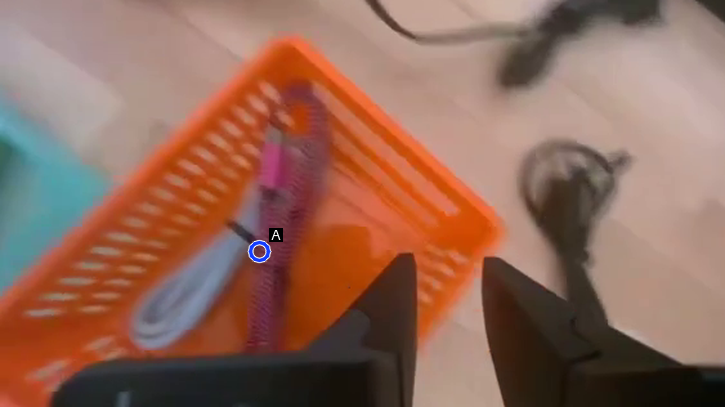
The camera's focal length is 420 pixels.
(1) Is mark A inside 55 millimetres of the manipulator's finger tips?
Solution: no
